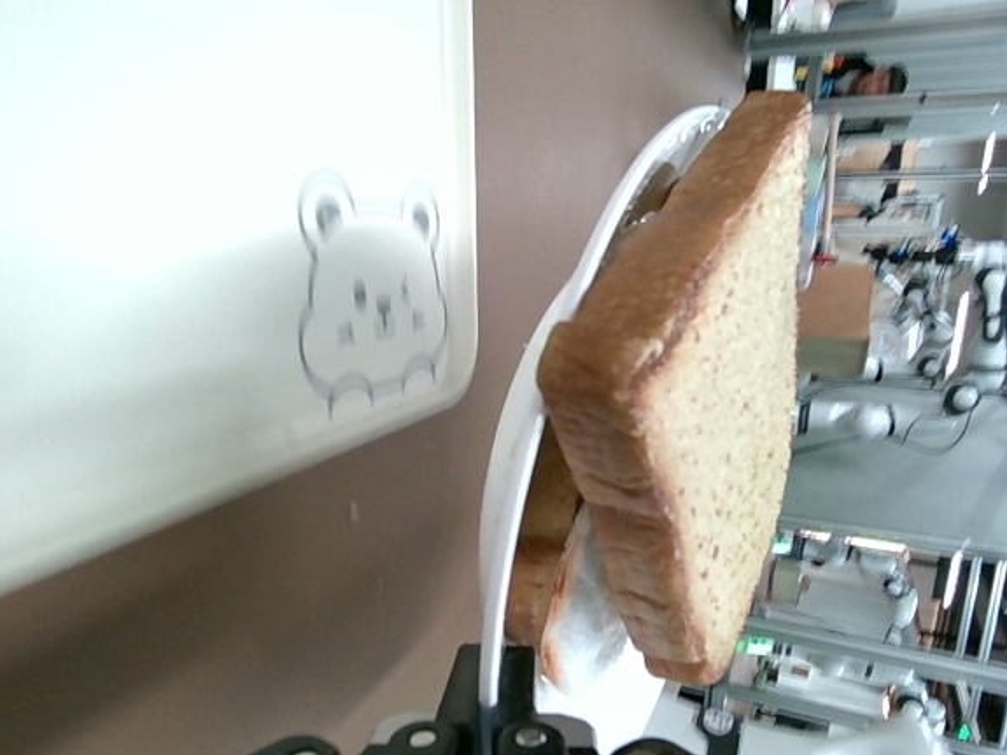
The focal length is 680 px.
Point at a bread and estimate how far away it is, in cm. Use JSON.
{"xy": [668, 377], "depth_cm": 12.0}
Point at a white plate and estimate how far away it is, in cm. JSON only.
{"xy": [683, 135], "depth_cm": 16.6}
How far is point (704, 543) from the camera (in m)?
0.155
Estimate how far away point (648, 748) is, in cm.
10.9
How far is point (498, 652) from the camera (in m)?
0.136
